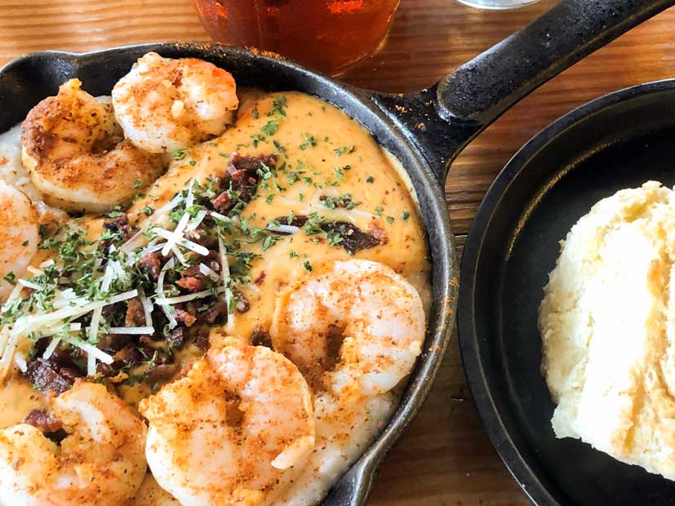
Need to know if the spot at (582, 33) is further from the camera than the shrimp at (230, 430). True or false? true
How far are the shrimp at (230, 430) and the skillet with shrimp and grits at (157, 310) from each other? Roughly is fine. approx. 5 cm
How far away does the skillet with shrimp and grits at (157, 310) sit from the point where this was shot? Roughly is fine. approx. 31 cm
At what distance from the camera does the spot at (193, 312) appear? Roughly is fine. approx. 31 cm
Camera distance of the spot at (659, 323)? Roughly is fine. approx. 31 cm
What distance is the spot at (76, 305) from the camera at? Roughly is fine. approx. 30 cm
